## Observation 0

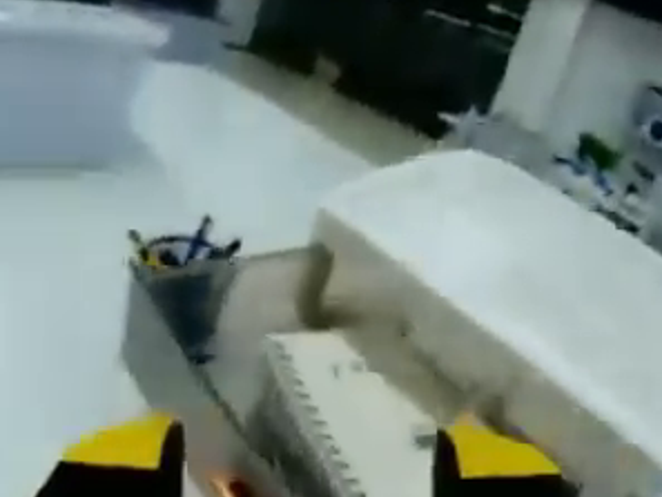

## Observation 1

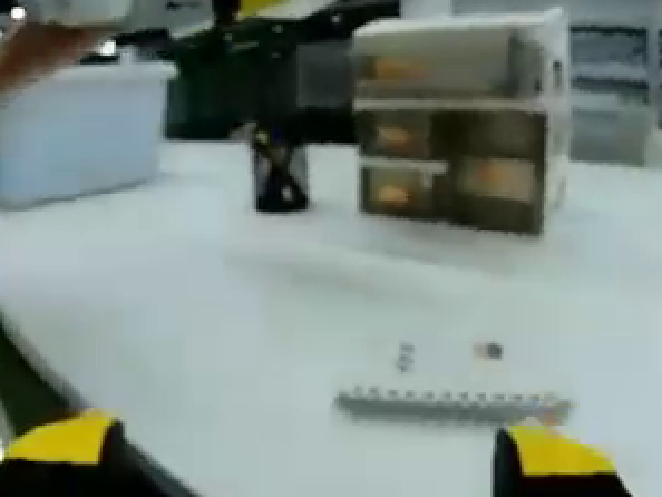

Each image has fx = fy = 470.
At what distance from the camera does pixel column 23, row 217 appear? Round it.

67 cm

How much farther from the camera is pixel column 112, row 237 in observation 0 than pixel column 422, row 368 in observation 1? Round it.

31 cm

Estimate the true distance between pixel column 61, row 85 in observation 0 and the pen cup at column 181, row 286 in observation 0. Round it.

54 cm

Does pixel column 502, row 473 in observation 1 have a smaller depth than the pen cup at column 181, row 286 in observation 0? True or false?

true

